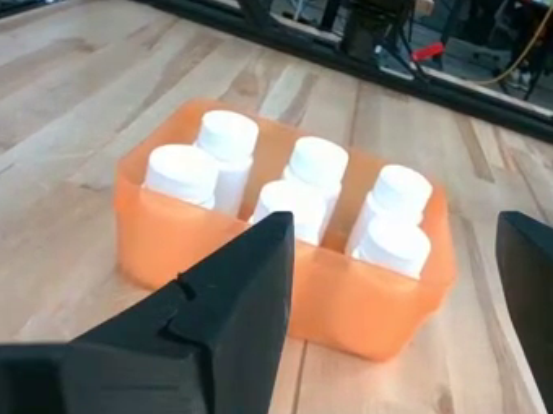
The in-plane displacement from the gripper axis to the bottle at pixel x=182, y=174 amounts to 9.7 cm to the left and 4.6 cm down.
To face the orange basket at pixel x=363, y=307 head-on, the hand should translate 0.8 cm to the left and 11.5 cm down.
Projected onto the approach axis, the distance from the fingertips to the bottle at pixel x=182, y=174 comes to 14.4 cm.
